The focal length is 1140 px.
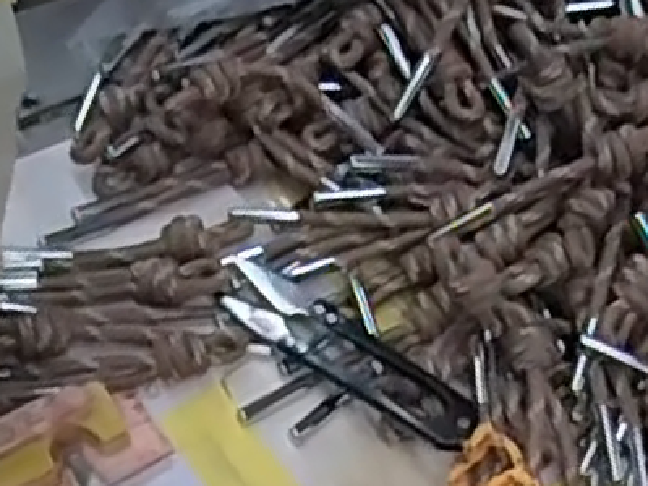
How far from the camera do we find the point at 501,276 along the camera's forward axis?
1.211ft

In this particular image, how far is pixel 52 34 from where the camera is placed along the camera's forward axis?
17.30 inches

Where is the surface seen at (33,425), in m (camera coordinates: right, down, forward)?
(-0.084, 0.053, 0.326)

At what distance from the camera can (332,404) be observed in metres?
0.363

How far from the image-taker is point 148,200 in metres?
0.394

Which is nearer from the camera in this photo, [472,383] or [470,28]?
[472,383]

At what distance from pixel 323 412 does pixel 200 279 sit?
5.9 cm

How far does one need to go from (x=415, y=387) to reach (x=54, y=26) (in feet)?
0.673

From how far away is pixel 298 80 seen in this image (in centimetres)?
39.5

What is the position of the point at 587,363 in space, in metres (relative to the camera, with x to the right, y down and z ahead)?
(0.083, 0.038, 0.357)

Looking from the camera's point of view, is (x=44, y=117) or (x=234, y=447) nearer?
(x=234, y=447)

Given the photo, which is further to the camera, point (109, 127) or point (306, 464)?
point (109, 127)

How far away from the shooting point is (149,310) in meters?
0.365

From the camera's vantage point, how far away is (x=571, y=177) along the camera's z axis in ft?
1.207

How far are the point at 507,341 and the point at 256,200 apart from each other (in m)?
0.105

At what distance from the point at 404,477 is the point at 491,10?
180 mm

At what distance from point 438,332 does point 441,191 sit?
0.048 metres

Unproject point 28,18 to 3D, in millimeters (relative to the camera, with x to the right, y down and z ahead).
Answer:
(-115, -87, 445)

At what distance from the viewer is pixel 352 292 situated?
1.241 feet

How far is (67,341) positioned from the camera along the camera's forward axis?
0.352 meters

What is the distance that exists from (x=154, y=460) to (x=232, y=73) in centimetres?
13.4
